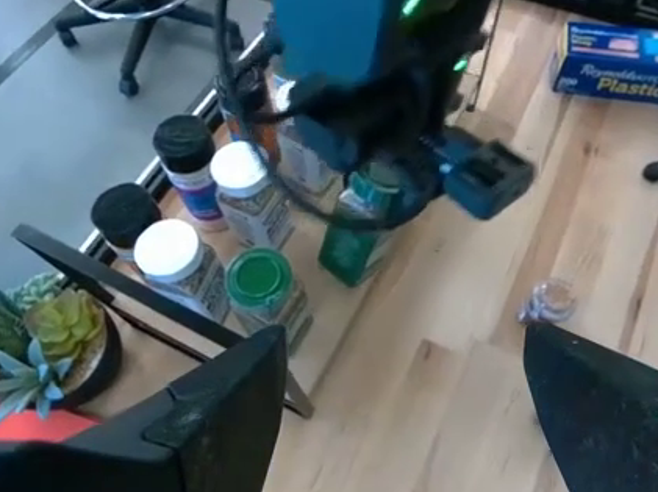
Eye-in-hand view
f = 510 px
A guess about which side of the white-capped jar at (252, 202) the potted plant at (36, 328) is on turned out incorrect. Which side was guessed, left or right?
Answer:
right
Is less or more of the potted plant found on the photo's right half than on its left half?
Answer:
less
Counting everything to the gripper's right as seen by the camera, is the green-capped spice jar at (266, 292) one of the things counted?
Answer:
no
